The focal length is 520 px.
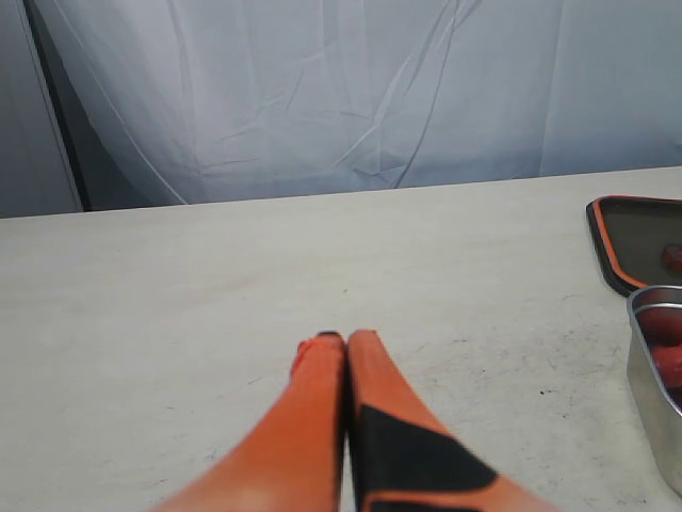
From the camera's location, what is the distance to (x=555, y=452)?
12.97 inches

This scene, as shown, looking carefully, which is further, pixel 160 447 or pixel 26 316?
pixel 26 316

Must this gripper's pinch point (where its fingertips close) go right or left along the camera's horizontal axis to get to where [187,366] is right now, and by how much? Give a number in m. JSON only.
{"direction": "left", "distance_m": 0.119}

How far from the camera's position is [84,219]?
25.65 inches

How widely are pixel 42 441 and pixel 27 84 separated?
2.233 ft

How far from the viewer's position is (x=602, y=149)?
0.780m

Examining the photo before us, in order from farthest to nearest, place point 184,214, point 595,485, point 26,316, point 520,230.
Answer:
point 184,214 > point 520,230 > point 26,316 > point 595,485

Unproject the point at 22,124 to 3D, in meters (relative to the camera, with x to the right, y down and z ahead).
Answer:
(-0.514, -0.175, 0.861)

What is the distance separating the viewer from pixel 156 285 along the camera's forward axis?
0.512 metres

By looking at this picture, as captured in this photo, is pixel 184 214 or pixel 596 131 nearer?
pixel 184 214

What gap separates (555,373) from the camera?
0.390m

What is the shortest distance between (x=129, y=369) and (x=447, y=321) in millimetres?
258

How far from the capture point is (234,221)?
0.630 meters

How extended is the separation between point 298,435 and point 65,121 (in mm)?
936

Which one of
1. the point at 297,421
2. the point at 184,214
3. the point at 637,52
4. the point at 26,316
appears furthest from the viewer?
the point at 637,52

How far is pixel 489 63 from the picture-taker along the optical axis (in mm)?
708

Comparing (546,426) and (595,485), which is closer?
(595,485)

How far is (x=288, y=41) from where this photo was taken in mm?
661

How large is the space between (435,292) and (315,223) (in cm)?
18.8

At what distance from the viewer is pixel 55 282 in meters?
0.526

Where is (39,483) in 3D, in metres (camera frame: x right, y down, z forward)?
(-0.182, 0.153, 0.321)

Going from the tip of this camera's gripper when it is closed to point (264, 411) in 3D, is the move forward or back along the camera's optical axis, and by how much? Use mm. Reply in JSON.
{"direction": "forward", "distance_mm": 243}

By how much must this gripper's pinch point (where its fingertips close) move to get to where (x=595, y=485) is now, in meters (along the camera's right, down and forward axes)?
(0.147, 0.116, 0.189)

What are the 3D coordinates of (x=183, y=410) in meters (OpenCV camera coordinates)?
(-0.109, 0.124, 0.369)

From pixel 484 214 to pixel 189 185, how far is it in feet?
1.313

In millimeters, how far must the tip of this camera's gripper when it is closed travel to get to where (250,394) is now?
279

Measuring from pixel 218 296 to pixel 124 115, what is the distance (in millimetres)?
342
